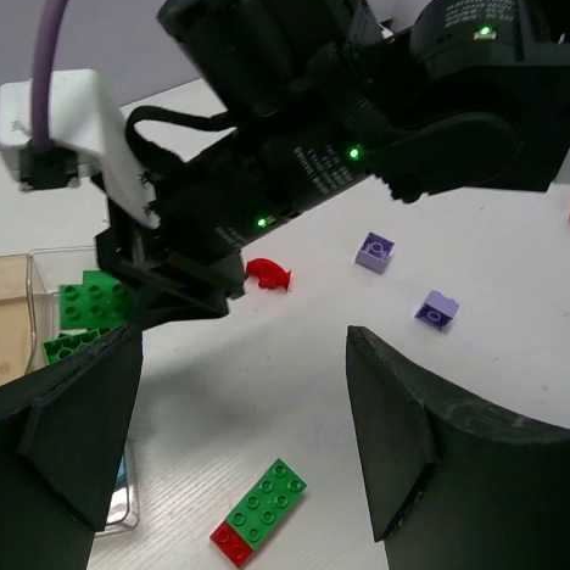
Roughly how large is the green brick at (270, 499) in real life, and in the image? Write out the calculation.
Physical size ~ 6.2 cm
Edge pixels: (239, 535), (294, 473)
Size in pixels = sqrt((294 - 239)**2 + (535 - 473)**2) = 83 px
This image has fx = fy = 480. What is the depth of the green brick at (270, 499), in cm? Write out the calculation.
Depth = focal length * physical size / size in pixels = 480 * 6.2 / 83 = 35.9 cm
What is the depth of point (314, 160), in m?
0.227
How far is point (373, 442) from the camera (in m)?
0.113
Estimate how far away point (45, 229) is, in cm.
52.9
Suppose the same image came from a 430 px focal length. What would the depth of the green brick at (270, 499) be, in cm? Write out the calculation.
Depth = focal length * physical size / size in pixels = 430 * 6.2 / 83 = 32.1 cm
